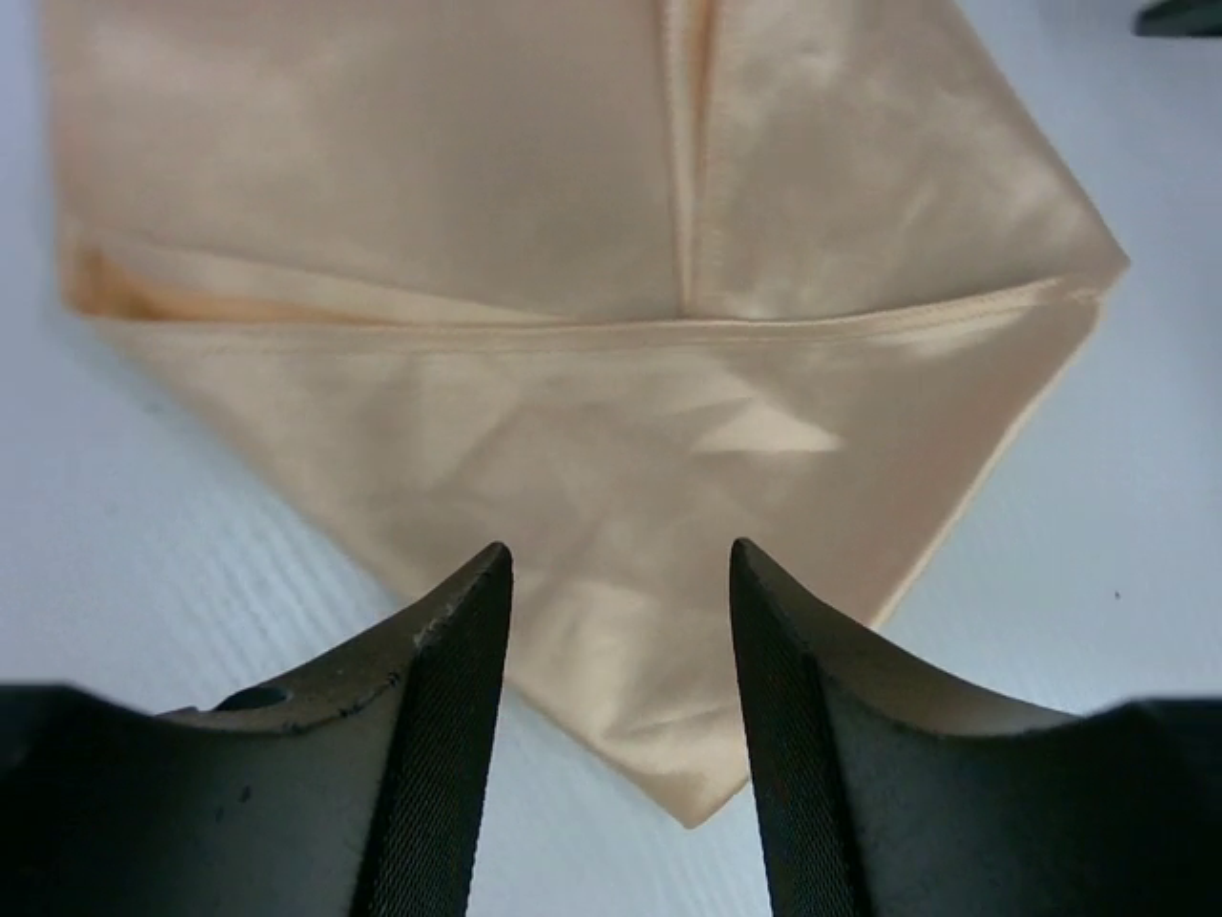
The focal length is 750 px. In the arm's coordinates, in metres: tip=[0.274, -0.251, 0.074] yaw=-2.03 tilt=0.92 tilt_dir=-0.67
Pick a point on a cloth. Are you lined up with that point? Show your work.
Cloth: at (613, 287)
Spot straight below the gripper: (557, 532)
Gap right in the image ~ 0.016 m
Gap up in the image ~ 0.069 m
Image right, in the arm's axes = (cos(yaw), sin(yaw)) = (cos(-2.03), sin(-2.03)) = (-0.443, -0.896)
Image up, in the arm's axes = (-sin(yaw), cos(yaw)) = (0.896, -0.443)
Move = gap right * image right + gap up * image up = 0.016 * (-0.443, -0.896) + 0.069 * (0.896, -0.443) = (0.055, -0.045) m
Target = tip + move = (0.274, -0.251) + (0.055, -0.045) = (0.329, -0.296) m
Distance to move = sqrt(0.055**2 + (-0.045)**2) = 0.071 m
Lined up (within 0.02 m)? 0.071 >= 0.02, so no
